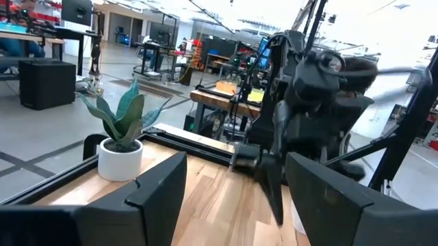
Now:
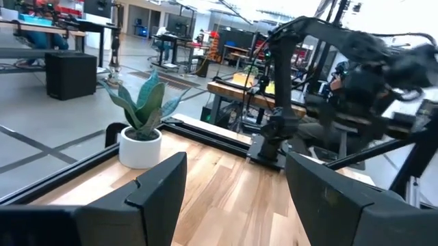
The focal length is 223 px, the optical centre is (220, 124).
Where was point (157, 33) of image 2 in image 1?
[139, 41]
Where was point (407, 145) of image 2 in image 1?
[381, 150]
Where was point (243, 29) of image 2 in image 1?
[225, 37]
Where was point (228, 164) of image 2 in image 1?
[210, 173]
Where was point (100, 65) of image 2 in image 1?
[80, 74]
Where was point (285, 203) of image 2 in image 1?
[267, 212]
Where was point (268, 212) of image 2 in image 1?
[251, 221]
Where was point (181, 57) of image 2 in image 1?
[163, 65]
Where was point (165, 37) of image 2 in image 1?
[147, 45]
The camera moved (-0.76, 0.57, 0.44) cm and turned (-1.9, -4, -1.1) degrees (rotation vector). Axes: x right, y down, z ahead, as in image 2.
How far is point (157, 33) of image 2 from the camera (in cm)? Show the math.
In image 1: (139, 41)
Lens distortion: small
With the camera's turn undone = (139, 41) rotated by (1.9, 4, 1.1) degrees = (157, 33)
Shift in x = 157 - 157 = 0 px, too small to triangulate
Estimated depth ~ 524.2 cm
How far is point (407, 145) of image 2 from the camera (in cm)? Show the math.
In image 1: (381, 150)
Lens distortion: small
With the camera's turn undone = (381, 150) rotated by (1.9, 4, 1.1) degrees = (405, 147)
Shift in x = 405 - 407 = -2 px, too small to triangulate
Estimated depth ~ 58.0 cm
